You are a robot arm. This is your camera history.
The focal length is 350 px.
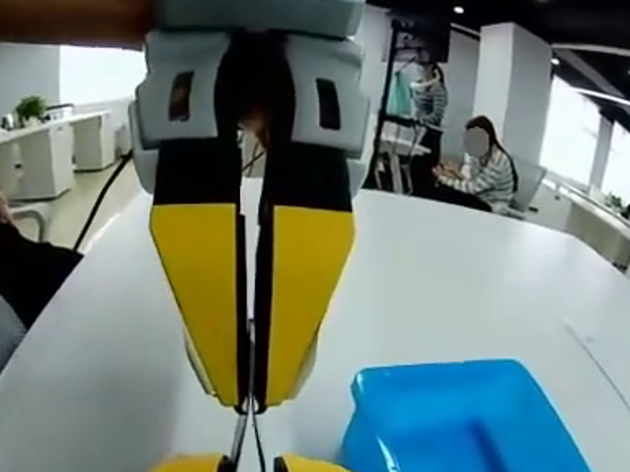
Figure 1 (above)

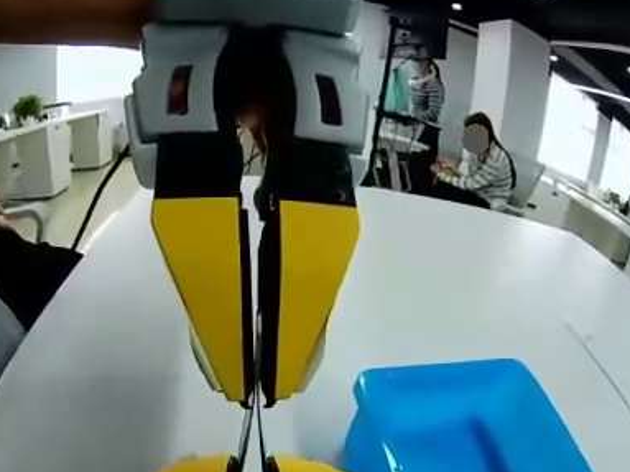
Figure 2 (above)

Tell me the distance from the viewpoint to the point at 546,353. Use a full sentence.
From where the picture was taken, the point at 546,353 is about 29.1cm away.

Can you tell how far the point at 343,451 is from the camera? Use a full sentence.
In camera coordinates, the point at 343,451 has a depth of 16.7cm.

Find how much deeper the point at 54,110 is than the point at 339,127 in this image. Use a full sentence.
Taking the point at 339,127 as the reference, the point at 54,110 is farther away by 306.5cm.

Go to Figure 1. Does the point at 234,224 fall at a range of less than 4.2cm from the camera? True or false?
False

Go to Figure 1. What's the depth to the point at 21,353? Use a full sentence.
Judging by eye, the point at 21,353 is 17.5cm from the camera.

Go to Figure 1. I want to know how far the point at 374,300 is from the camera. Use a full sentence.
The z-distance from the camera to the point at 374,300 is 32.5cm.

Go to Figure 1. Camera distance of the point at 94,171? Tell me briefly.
From the lens, the point at 94,171 is about 345.5cm away.

